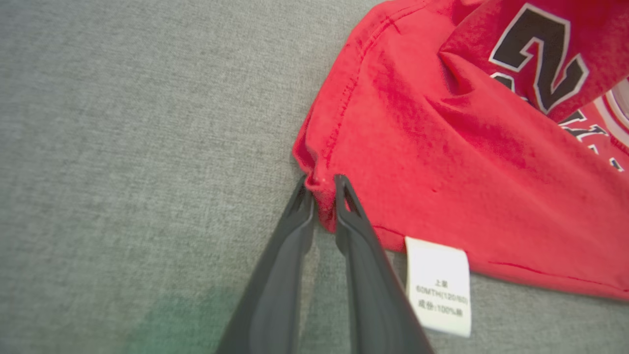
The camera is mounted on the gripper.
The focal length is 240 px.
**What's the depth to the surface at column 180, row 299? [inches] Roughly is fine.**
3

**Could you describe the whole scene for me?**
A red piece of clothing with black and white lettering and a number 2 lies partly folded on a plain grey cloth-like surface. Two dark gripper fingers reach in from the bottom and hold one corner of it. A white label with printed text sticks out from the garment's lower edge.

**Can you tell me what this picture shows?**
A dark two-fingered gripper is pinching the corner of a red garment with lettering on it, lying on a grey fabric surface.

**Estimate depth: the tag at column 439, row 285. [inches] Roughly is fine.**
3

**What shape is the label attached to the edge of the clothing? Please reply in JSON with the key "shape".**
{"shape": "rectangular"}

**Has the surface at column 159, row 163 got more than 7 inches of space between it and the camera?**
nope

